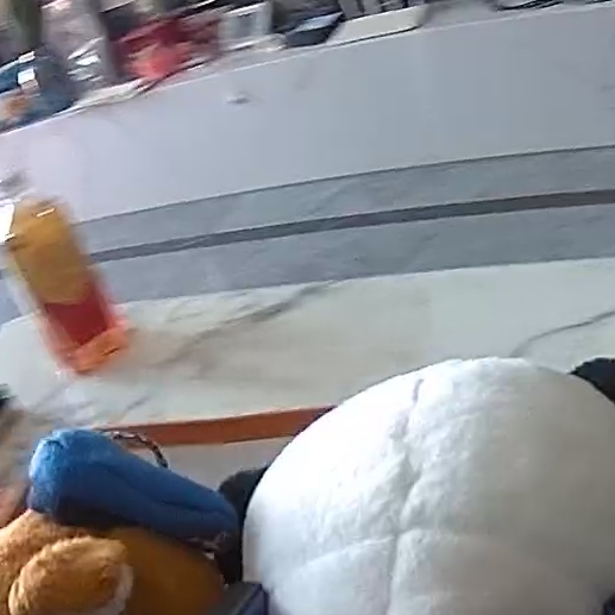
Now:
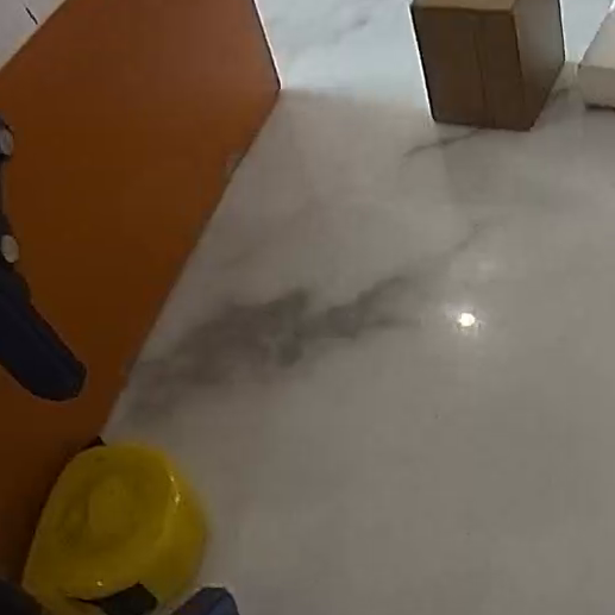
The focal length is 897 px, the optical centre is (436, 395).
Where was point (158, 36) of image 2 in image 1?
hidden
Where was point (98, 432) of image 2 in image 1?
out of view
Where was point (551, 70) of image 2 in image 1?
out of view
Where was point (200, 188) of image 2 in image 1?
out of view
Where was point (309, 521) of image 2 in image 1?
out of view
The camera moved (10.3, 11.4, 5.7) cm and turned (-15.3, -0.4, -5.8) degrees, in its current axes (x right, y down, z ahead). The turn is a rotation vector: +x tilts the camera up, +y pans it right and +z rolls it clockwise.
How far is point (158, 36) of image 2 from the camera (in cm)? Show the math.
Match in image 1: hidden, so can't triangulate
Depth by eye ≈ 29.7 cm
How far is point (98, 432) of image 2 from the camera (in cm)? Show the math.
Match in image 1: out of view, so can't triangulate
Depth by eye ≈ 28.4 cm
